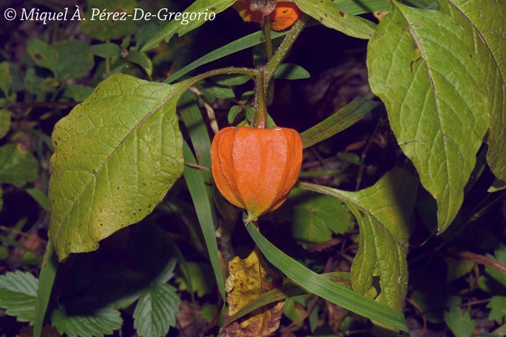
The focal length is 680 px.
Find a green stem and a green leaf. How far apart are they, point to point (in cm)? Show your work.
Green stem: at (223, 72), depth ≈ 33.4 cm
Green leaf: at (113, 160), depth ≈ 32.4 cm
Offset across the image ≈ 6.8 cm
Depth offset = 33.4 - 32.4 = 1.0 cm
Distance = sqrt(offset across the image^2 + depth offset^2) = sqrt(6.8^2 + 1.0^2) = 6.9 cm
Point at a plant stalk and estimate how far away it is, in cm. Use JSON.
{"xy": [260, 101], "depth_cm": 32.6}
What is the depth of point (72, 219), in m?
0.329
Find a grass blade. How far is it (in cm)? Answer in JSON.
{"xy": [326, 286], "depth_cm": 35.2}
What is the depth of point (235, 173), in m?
0.305
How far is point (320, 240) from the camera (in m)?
0.477
